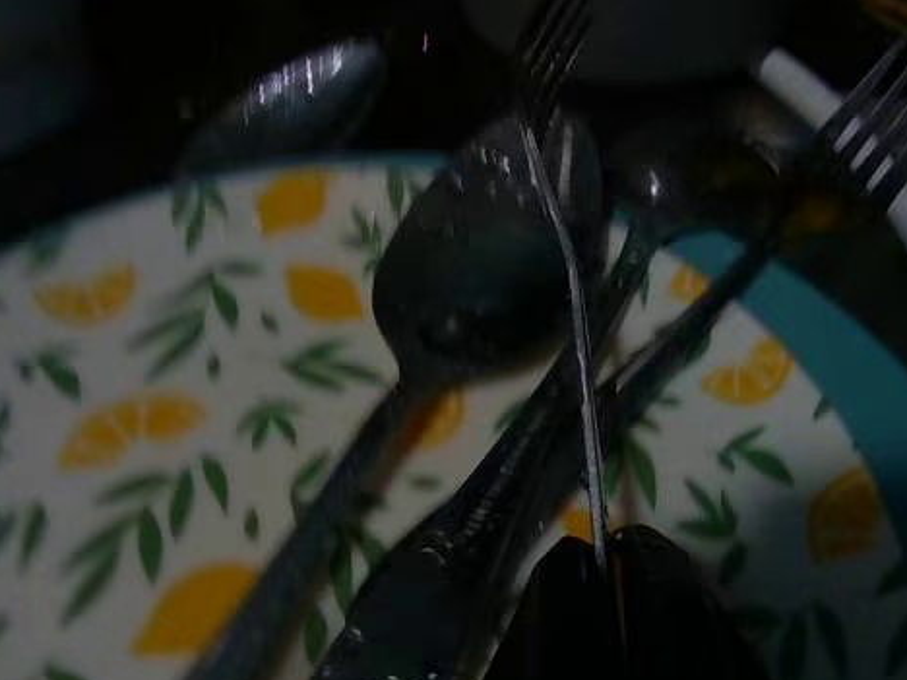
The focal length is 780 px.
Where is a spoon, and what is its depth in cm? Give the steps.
Position in the image: (307, 105)
Edges: (181, 155), (384, 74)
Span in pixels = √((384 − 181)² + (155 − 74)²) = 219 px
Real span ≈ 6.1 cm
Distance from the camera = focal length × real span ÷ span in pixels = 780 × 6.1 ÷ 219 = 21.7 cm
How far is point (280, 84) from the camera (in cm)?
21.9
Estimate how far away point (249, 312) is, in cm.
15.9
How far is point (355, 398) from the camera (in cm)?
14.7
